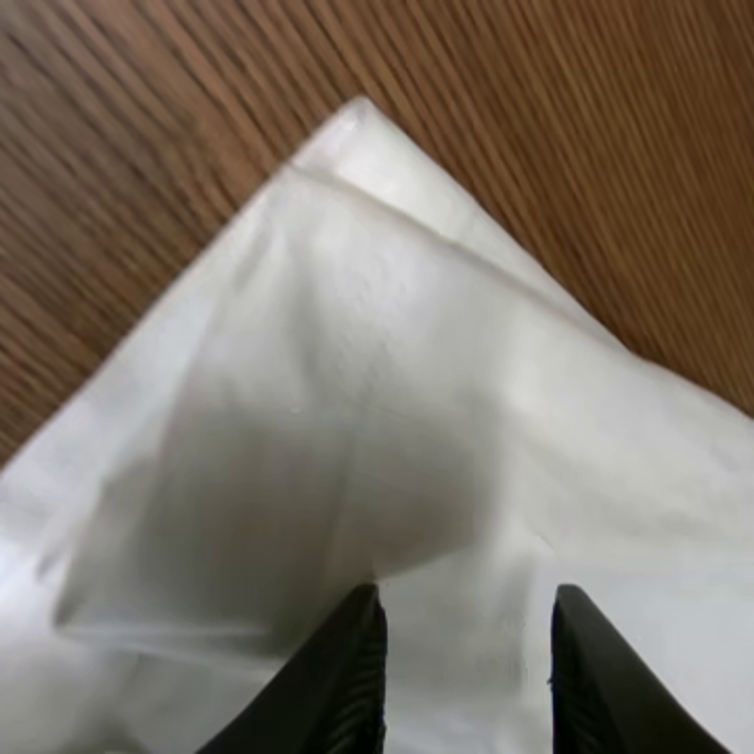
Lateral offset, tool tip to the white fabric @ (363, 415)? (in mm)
Probably 19 mm left.
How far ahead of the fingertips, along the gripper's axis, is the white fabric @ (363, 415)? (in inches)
1.4 in forward.
